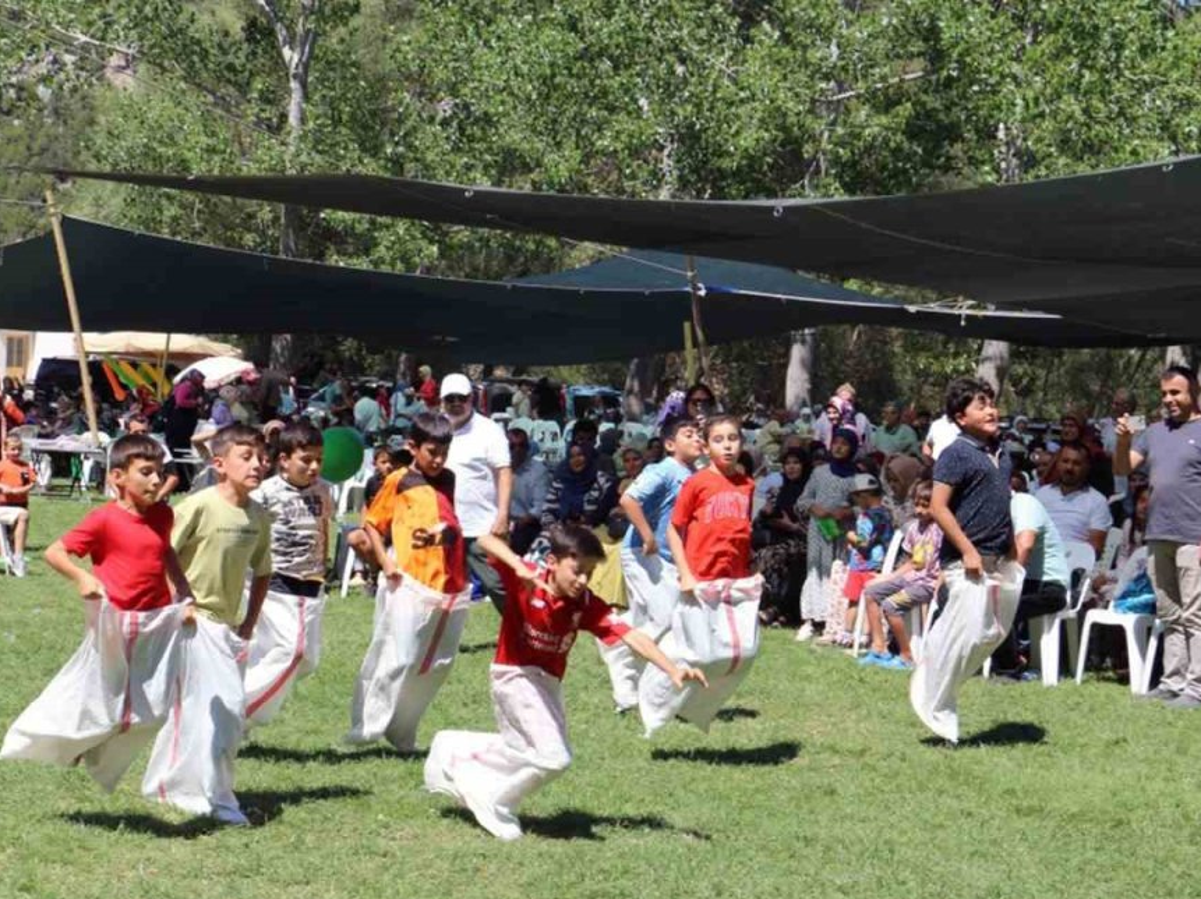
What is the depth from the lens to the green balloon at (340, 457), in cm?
1418.8
